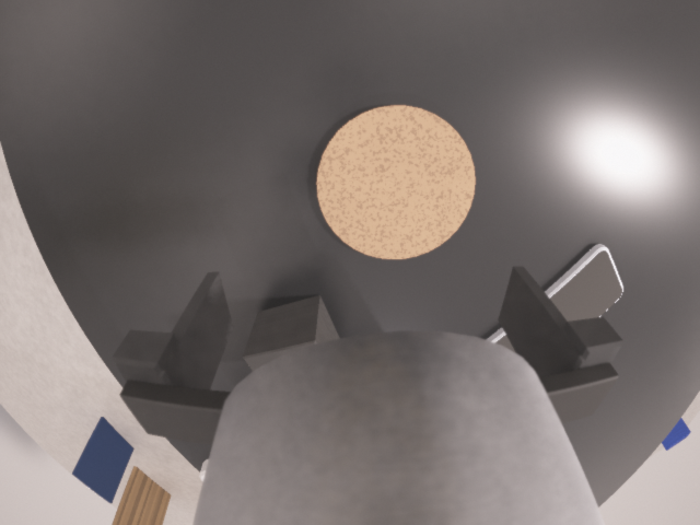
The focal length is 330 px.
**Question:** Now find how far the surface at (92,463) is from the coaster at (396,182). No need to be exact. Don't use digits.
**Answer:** One hundred nine inches

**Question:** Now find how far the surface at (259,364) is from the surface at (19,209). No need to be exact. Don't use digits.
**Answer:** Seventy-five inches

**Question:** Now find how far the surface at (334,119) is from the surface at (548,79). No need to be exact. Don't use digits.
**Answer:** Five inches

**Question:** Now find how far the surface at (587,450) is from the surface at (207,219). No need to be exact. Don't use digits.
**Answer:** Twenty-four inches

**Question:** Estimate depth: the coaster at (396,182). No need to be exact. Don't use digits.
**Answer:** Seven inches

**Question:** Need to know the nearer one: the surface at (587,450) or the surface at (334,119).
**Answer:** The surface at (334,119)

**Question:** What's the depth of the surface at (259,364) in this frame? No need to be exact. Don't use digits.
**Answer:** Seven inches

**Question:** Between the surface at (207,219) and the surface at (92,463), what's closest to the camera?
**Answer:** The surface at (207,219)

